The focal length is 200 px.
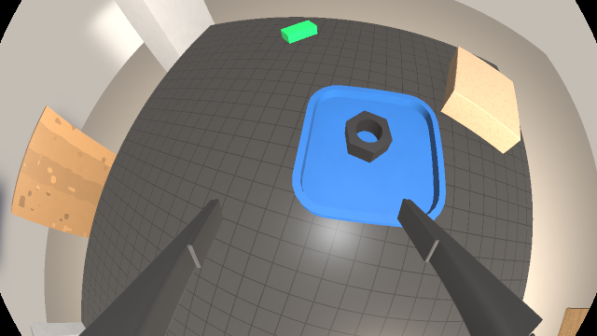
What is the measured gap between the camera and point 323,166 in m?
0.181

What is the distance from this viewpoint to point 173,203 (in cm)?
19.2

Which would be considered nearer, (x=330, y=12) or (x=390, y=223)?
(x=390, y=223)

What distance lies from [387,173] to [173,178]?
230mm

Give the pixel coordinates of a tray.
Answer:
(361, 177)

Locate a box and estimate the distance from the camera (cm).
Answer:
[481,100], 14.7 cm

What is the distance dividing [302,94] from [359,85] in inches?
2.70

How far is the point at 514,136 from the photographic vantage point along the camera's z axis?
0.128 meters

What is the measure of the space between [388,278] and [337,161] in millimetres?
114

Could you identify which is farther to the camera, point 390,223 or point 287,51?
point 287,51

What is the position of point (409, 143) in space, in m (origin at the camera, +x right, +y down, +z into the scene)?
(0.109, -0.024, 0.177)

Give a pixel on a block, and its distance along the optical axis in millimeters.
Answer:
(298,31), 255 millimeters

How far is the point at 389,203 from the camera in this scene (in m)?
0.159

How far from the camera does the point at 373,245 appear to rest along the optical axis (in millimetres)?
151

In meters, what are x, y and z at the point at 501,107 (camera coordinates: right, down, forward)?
(0.234, -0.069, 0.140)

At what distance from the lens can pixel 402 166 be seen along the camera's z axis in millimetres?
170

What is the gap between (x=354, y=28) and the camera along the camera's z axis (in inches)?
10.54

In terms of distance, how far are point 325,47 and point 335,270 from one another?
0.278 m

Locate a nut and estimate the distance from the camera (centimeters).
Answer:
(371, 127), 17.9 centimeters

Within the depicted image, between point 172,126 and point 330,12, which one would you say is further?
point 330,12

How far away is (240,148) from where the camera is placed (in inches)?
8.06
